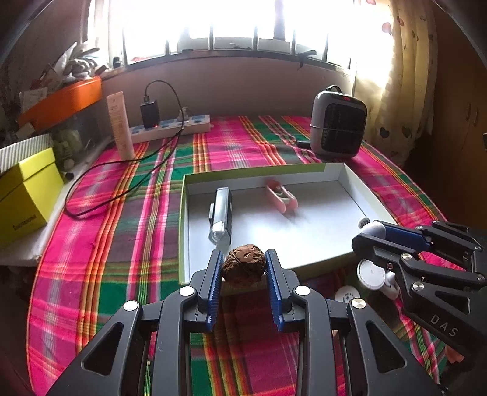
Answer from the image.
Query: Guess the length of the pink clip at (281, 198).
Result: Roughly 4.7 cm
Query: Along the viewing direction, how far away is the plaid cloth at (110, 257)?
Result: Roughly 17.4 cm
